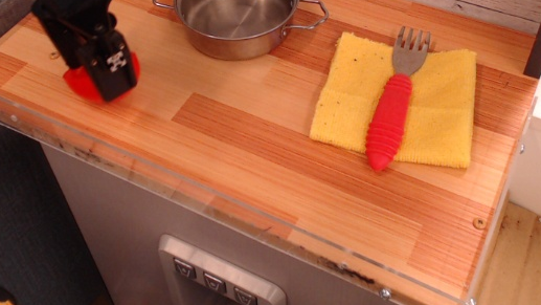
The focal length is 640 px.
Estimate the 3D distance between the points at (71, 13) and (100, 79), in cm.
4.5
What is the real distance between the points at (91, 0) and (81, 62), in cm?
7.8
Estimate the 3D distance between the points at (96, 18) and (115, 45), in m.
0.020
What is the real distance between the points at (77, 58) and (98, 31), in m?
0.096
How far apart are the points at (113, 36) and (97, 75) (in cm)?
2.7
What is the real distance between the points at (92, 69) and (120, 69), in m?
0.026
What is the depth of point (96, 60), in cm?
39.6
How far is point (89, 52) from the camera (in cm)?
39.1
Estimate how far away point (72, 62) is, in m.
0.465
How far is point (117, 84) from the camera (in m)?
0.425
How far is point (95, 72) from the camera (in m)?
0.400
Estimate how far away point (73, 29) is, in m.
0.420
